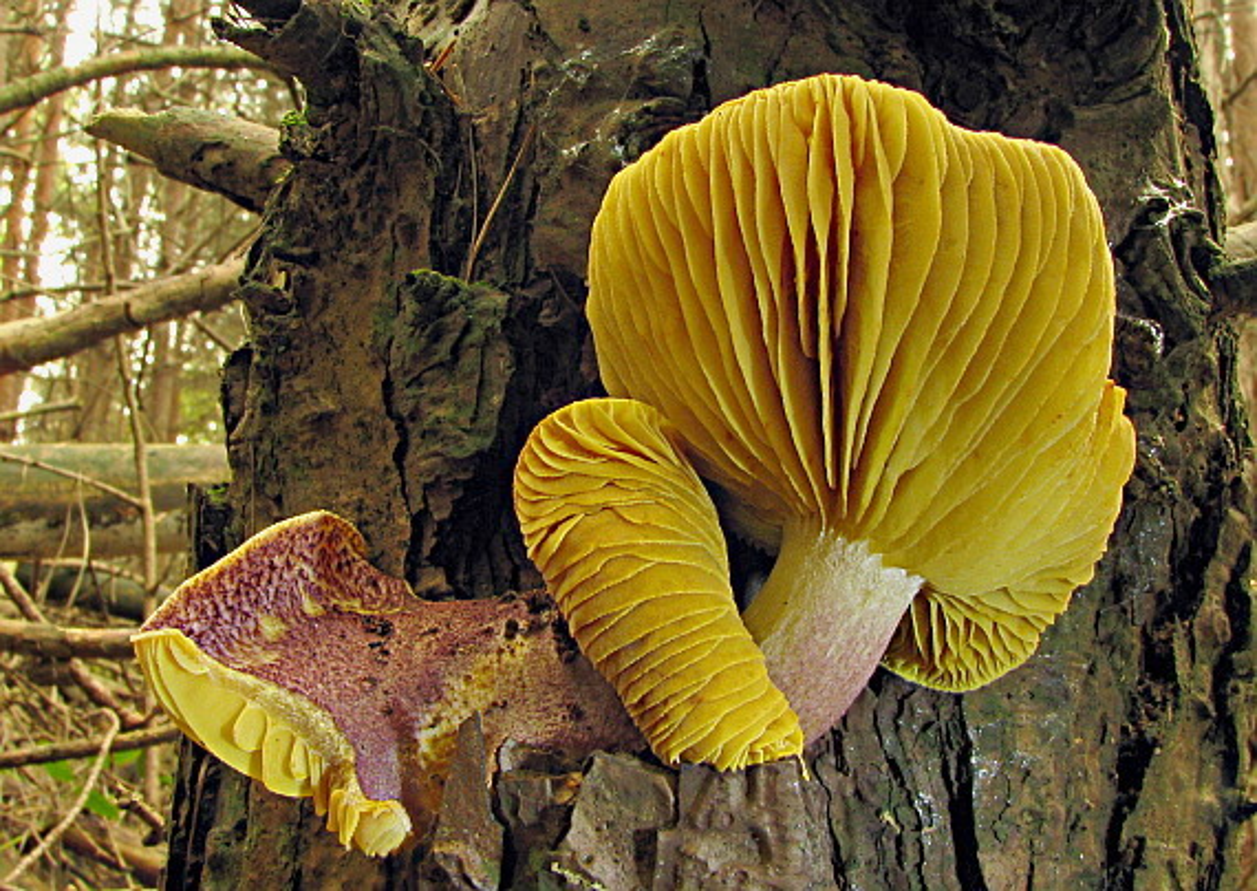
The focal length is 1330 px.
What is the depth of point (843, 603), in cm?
21.5
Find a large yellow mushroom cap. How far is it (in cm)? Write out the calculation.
Location: (878, 367)
Endpoints: (739, 102), (1024, 658)
Size in the image = √((1024 − 739)² + (658 − 102)²) = 625 px
Real size ≈ 9.2 cm
Depth = focal length × real size / size in the image = 1330 × 9.2 / 625 = 19.6 cm
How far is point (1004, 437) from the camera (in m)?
0.200
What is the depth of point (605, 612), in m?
0.196
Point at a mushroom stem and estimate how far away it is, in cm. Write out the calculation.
Location: (825, 620)
Endpoints: (810, 742), (839, 534)
Size in the image = √((839 − 810)² + (742 − 534)²) = 210 px
Real size ≈ 3.4 cm
Depth = focal length × real size / size in the image = 1330 × 3.4 / 210 = 21.5 cm
